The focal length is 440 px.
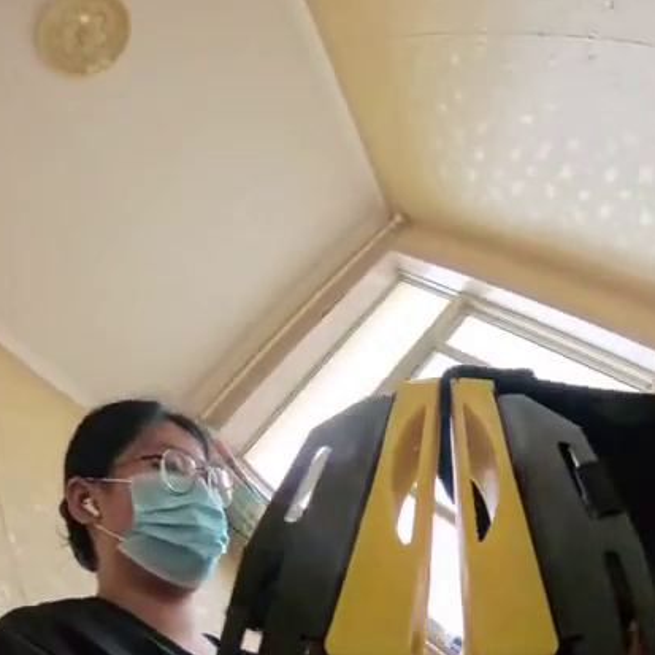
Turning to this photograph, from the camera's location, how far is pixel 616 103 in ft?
5.507

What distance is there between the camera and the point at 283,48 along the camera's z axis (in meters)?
2.642

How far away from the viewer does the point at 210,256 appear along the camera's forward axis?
9.955 ft

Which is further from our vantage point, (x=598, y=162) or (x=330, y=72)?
(x=330, y=72)

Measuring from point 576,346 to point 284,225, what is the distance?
7.283 ft

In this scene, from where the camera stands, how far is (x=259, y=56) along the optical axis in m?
2.585

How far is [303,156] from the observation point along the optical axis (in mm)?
3120

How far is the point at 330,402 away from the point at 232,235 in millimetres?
1374

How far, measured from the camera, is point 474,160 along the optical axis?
265.1 centimetres

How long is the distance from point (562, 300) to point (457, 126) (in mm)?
1297

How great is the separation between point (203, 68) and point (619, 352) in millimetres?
3046

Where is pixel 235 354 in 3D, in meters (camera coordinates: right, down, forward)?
(-0.722, 0.196, 3.494)

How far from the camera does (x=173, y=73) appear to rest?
234.7 cm

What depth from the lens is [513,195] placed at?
2.625 metres

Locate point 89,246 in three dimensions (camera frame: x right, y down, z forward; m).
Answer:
(-1.417, -0.498, 2.507)

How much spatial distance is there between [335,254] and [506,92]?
1914mm

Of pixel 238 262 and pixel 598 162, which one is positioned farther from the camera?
pixel 238 262

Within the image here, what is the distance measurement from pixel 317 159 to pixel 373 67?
78.5cm

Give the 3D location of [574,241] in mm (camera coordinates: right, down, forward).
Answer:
(1510, -582, 2480)

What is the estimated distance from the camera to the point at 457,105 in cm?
242.0

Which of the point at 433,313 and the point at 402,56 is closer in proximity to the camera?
the point at 402,56
